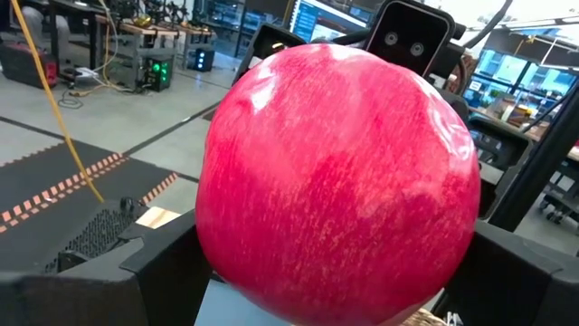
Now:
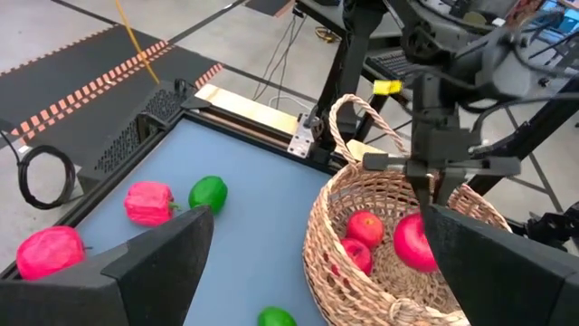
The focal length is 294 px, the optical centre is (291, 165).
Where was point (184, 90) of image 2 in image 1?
[131, 208]
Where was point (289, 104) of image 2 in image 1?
hidden
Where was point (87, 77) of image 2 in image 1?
[22, 195]
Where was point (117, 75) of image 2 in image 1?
[59, 191]
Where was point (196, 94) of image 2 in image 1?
[140, 219]
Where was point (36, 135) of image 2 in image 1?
out of view
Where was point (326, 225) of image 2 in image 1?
out of view
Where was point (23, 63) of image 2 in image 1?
out of view
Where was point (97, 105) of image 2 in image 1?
[27, 227]
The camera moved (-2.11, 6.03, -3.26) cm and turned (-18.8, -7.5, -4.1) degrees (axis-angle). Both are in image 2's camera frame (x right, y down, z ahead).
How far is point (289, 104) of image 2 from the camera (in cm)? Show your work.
In image 1: hidden, so can't triangulate
Depth ≈ 246.9 cm
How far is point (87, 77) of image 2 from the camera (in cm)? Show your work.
In image 1: (22, 195)
Lens distortion: small
With the camera's turn undone = (22, 195) rotated by (18.8, 7.5, 4.1) degrees = (81, 82)
Shift in x = 81 - 87 = -6 px, too small to triangulate
Depth ≈ 203.5 cm
